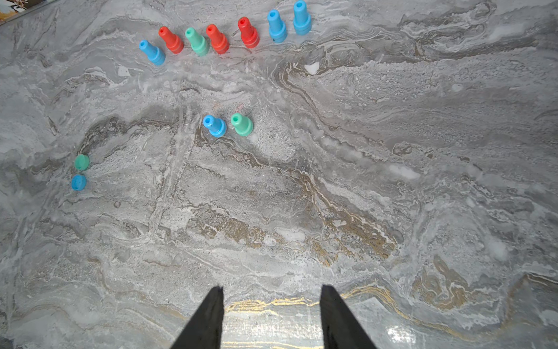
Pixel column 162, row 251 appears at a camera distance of 0.338m.
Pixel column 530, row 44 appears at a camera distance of 0.265m.
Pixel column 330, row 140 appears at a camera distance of 0.304m.
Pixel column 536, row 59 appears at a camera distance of 0.261m.
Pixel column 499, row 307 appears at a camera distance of 0.236m.
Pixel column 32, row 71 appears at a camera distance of 0.491m.
